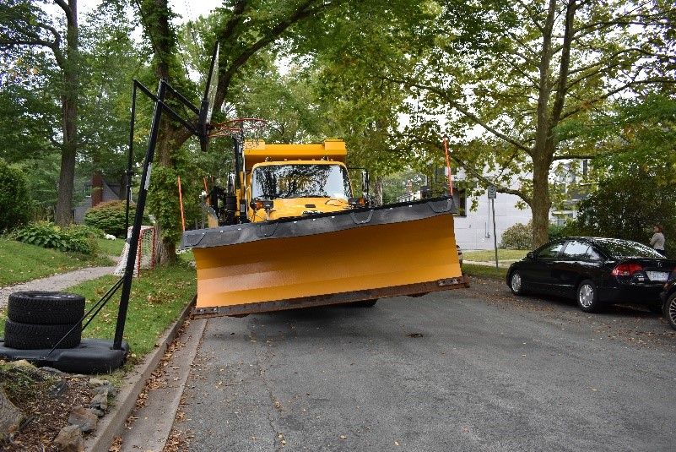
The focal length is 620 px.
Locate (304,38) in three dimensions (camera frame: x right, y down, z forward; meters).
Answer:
(-1.03, -5.74, 19.09)

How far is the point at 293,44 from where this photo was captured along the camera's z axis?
1959 cm

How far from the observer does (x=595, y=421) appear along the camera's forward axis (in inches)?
207

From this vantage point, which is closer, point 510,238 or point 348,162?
point 348,162

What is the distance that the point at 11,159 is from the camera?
3062cm

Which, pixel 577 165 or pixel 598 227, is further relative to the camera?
pixel 577 165

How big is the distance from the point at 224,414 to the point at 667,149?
38.8 ft

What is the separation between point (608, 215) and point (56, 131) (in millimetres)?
26595

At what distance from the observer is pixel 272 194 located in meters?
11.1

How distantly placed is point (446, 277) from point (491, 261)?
62.7 ft

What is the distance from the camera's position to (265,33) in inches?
715

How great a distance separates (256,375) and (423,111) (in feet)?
54.5

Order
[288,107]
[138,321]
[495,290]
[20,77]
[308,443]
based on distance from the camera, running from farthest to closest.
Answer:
[288,107]
[20,77]
[495,290]
[138,321]
[308,443]

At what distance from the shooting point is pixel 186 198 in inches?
753

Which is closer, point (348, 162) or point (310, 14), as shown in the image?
point (310, 14)

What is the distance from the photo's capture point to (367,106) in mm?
22859

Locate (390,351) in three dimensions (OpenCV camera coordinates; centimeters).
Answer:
(68, 163, 813)

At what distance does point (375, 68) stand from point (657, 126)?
33.0 feet

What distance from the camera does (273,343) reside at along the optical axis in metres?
8.81

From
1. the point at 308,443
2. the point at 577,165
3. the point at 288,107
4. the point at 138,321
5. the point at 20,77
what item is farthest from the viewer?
the point at 288,107

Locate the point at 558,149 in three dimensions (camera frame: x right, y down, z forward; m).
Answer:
(7.60, -2.62, 21.50)

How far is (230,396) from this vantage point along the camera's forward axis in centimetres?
612

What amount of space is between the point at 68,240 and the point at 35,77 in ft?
40.1
